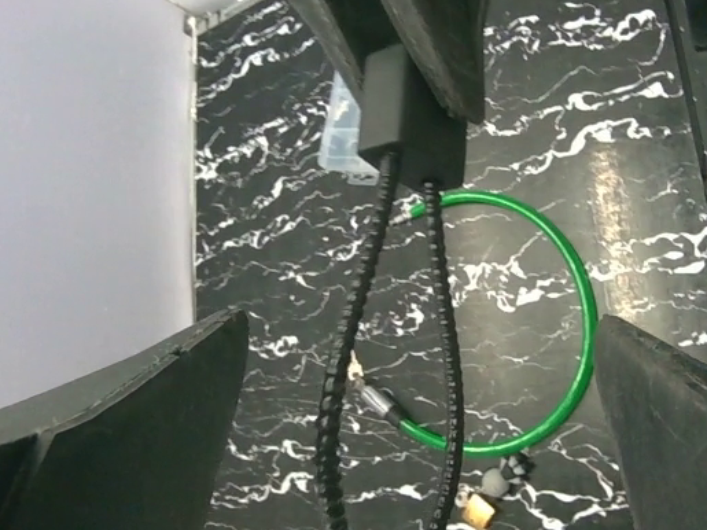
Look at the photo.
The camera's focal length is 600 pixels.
1. what is distance of the spot at pixel (358, 213) to the camera
A. 0.390 meters B. 1.438 meters C. 2.763 meters D. 0.749 meters
D. 0.749 meters
2. Kindly provide the distance between the spot at pixel (497, 510) and the spot at pixel (358, 213).
A. 0.377 meters B. 0.620 meters C. 0.229 meters
A. 0.377 meters
3. Estimate depth: the spot at pixel (256, 474).
A. 2.015 meters B. 0.792 meters C. 1.263 meters
B. 0.792 meters
4. How far does the spot at pixel (37, 206) lie from the point of view of this shot?
A. 1.602 meters B. 0.792 meters
B. 0.792 meters
